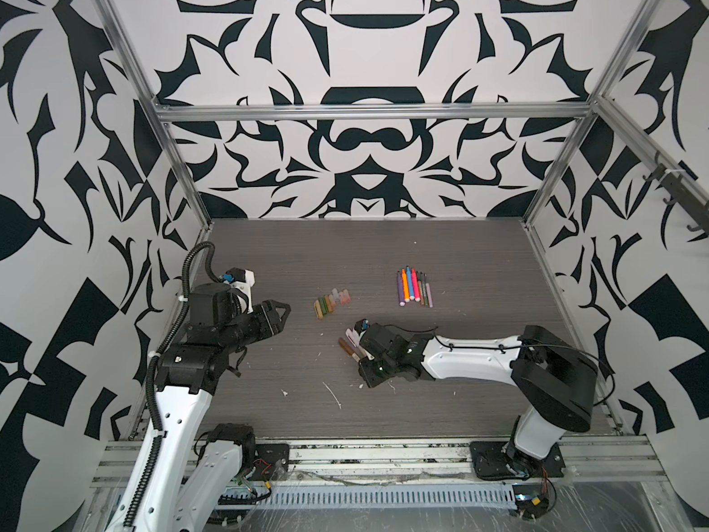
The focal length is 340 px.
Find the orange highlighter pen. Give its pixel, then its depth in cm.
(405, 295), 102.1 cm
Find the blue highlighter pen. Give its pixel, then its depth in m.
(411, 296), 1.019 m
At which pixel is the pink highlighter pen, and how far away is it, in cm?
(416, 297), 101.8 cm
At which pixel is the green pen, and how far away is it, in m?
(424, 278), 1.059 m
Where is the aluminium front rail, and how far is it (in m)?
(308, 461), 0.764 m
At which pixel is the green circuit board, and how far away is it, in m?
(531, 499), 0.715 m
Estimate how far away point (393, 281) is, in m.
1.06
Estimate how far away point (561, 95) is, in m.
0.93
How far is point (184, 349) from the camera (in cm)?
49.6
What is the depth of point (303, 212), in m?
1.25
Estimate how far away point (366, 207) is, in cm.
123.9
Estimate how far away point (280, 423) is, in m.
0.81
